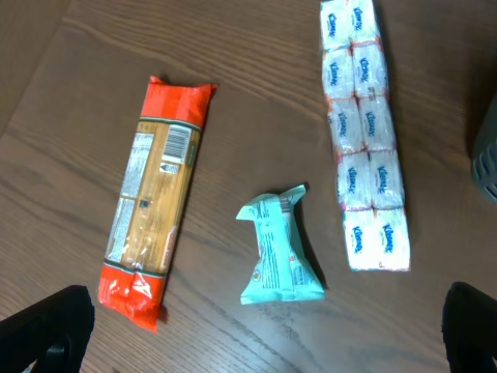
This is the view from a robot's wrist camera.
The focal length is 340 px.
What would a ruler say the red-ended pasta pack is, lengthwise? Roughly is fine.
11in

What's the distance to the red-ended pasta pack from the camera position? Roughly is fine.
16in

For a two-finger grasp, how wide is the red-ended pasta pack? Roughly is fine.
3in

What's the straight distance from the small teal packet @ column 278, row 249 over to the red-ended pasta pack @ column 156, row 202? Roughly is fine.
6in

